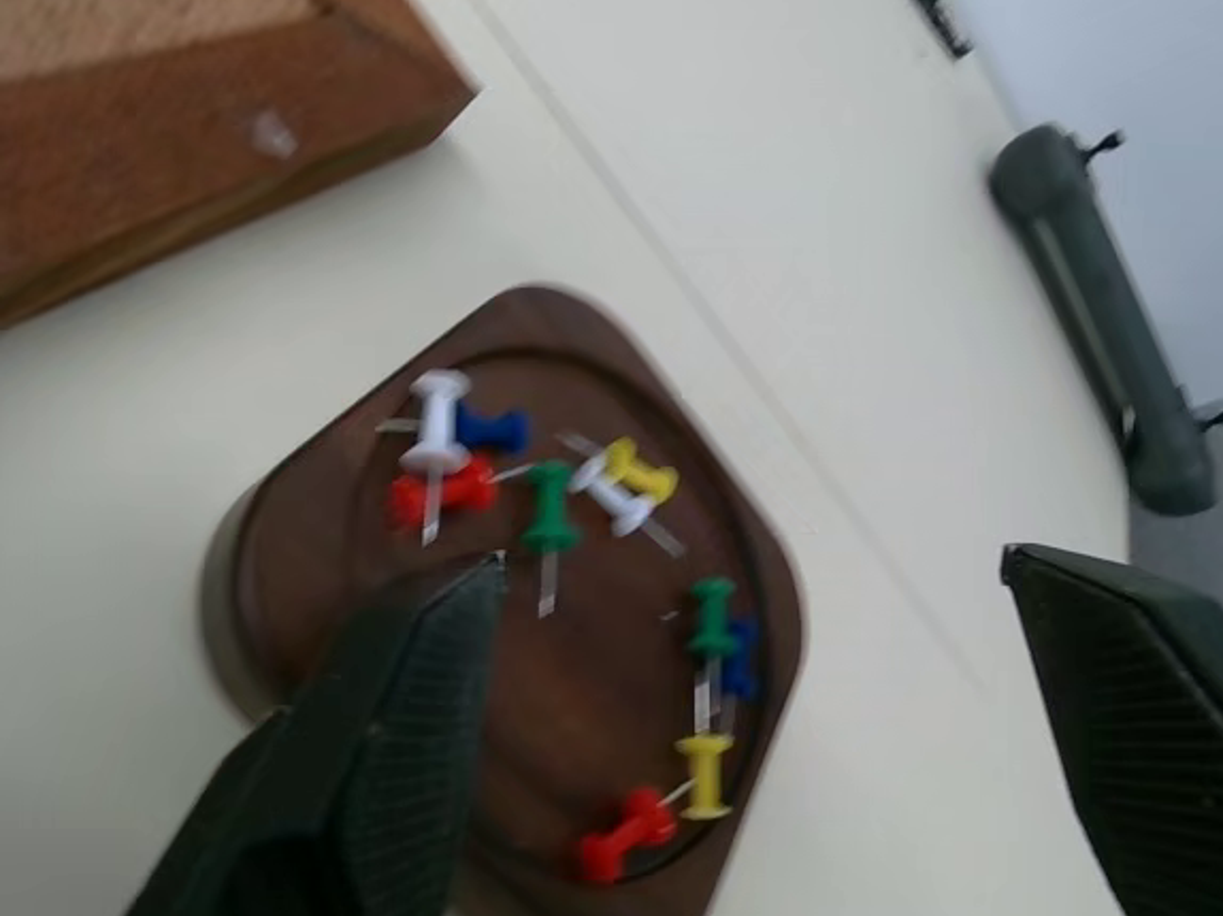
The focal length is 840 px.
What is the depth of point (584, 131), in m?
0.212
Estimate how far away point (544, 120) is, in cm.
20.0
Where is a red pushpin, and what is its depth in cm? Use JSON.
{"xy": [646, 825], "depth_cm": 13.6}
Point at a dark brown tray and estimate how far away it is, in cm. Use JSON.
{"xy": [589, 701], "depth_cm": 14.0}
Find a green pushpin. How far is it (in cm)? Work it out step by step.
Pixel: (550, 533)
Opposite edges: (550, 461), (550, 612)
Size in the image = 612 - 461 = 151 px
Physical size ≈ 2.6 cm
Depth = focal length * physical size / size in the image = 840 * 2.6 / 151 = 14.5 cm
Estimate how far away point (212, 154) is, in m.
0.116
